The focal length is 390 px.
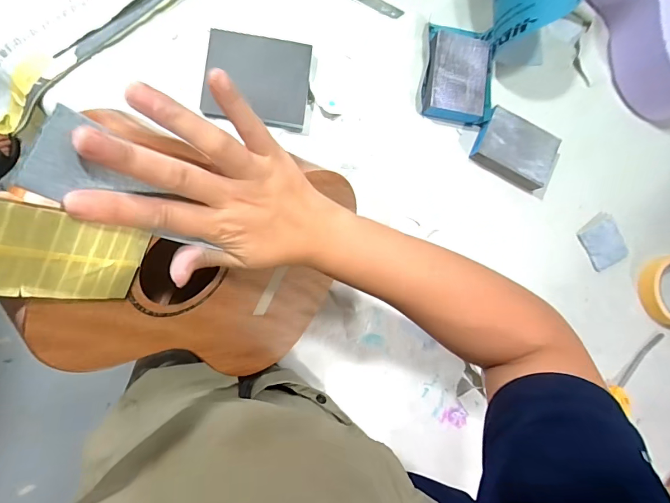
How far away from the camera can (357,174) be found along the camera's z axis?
0.476 meters

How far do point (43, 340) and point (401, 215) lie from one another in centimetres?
37.9

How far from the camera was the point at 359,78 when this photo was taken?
491mm

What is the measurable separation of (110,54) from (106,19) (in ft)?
0.127

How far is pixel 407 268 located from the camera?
0.276 m

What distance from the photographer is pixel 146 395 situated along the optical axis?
0.540m

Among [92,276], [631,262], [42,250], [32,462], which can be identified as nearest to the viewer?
[42,250]

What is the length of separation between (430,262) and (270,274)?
0.441ft

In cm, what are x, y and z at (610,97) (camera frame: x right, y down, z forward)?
(38.5, -21.4, 53.9)

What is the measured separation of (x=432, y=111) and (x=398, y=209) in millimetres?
128

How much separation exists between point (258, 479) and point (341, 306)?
272 millimetres

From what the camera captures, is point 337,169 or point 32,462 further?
point 32,462

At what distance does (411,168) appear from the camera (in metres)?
0.488

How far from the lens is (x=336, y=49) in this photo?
1.604 feet

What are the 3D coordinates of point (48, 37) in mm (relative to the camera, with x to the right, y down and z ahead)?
(-315, -236, 426)

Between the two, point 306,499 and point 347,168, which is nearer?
point 306,499

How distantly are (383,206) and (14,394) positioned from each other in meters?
1.223

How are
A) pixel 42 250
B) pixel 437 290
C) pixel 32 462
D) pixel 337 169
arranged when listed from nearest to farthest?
1. pixel 42 250
2. pixel 437 290
3. pixel 337 169
4. pixel 32 462

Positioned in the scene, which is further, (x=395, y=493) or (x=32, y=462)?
(x=32, y=462)

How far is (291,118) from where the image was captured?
46.2 centimetres

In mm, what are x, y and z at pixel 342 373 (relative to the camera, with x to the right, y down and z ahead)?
(9, 144, 458)

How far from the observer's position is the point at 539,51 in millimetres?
528

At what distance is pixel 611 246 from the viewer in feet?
1.662
